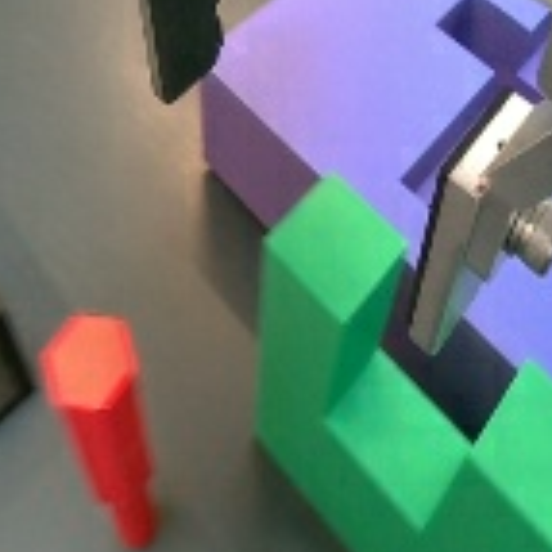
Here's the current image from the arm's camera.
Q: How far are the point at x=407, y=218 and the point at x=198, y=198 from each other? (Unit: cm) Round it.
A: About 11 centimetres.
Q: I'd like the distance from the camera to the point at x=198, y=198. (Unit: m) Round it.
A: About 0.31 metres.
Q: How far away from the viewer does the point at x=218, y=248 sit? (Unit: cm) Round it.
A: About 29 centimetres.
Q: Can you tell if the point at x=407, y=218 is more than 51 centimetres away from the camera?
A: No.
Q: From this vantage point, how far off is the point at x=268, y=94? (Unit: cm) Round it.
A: About 27 centimetres.
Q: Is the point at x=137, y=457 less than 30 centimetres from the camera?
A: Yes.
